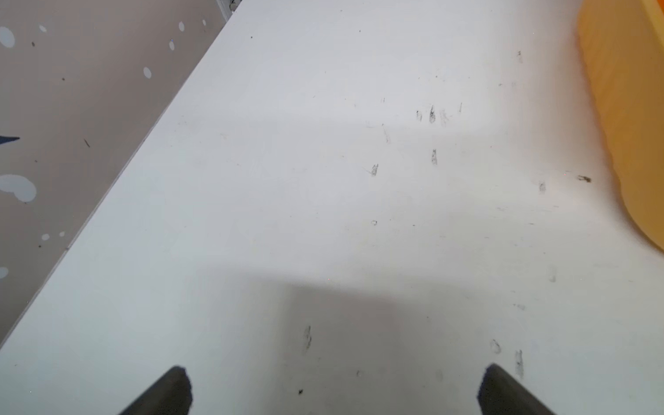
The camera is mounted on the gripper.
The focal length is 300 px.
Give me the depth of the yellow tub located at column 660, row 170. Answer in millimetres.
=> 130 millimetres
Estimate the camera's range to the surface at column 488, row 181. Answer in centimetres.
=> 18.1 centimetres
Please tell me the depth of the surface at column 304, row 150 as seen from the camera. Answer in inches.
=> 8.7 inches
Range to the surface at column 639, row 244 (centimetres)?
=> 14.9 centimetres
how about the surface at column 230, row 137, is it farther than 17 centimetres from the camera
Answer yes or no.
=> yes
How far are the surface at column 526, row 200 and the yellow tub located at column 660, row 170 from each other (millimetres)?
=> 53 millimetres
